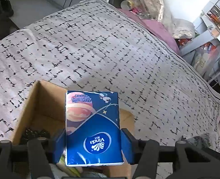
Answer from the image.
Q: Of the blue Vinda tissue pack located at (x=93, y=128) and the open cardboard box located at (x=41, y=103), which is a longer way from the camera? Answer in a sentence.
A: Between the blue Vinda tissue pack located at (x=93, y=128) and the open cardboard box located at (x=41, y=103), the more distant from the lens is the open cardboard box.
Q: Taking depth into account, what's the distance between the blue Vinda tissue pack located at (x=93, y=128) and the open cardboard box located at (x=41, y=103)? Use centimetres. Answer in a sentence.
A: The actual distance between the blue Vinda tissue pack located at (x=93, y=128) and the open cardboard box located at (x=41, y=103) is close to 14.6 cm.
Q: Quick one: depth of the point at (x=2, y=133)? Use centimetres. Answer in a sentence.
A: Measured from the camera, the point at (x=2, y=133) is 22.6 cm away.
